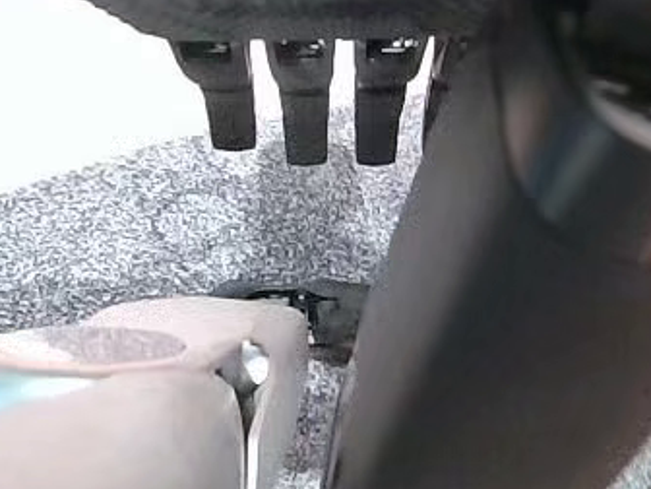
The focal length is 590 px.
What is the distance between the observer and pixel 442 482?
0.08m

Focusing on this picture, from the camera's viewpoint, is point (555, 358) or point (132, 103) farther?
point (132, 103)

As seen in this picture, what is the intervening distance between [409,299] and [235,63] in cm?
9.4

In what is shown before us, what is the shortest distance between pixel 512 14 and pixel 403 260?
3.1cm

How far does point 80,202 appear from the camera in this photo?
48.0 centimetres

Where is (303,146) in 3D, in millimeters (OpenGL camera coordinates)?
(-7, 33, -193)

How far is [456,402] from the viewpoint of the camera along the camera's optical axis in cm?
6.7

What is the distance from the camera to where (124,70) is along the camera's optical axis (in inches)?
19.55

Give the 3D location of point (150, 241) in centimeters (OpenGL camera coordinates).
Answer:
(-14.4, 0.3, -48.4)

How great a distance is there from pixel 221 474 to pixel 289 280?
0.33 m

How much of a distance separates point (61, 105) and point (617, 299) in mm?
513

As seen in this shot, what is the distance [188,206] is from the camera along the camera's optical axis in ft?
1.61

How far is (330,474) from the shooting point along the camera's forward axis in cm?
9.9

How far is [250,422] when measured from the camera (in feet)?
0.71

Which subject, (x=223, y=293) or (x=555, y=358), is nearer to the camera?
(x=555, y=358)

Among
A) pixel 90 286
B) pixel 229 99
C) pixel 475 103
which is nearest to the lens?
pixel 475 103

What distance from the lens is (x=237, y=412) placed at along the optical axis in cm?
20.2

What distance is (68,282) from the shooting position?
47.3 cm

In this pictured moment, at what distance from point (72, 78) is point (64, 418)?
42.7 centimetres

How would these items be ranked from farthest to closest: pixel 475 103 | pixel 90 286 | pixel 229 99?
1. pixel 90 286
2. pixel 229 99
3. pixel 475 103

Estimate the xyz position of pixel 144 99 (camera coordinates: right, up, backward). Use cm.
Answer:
(-15.6, 12.5, -49.6)

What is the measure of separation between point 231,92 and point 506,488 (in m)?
0.12
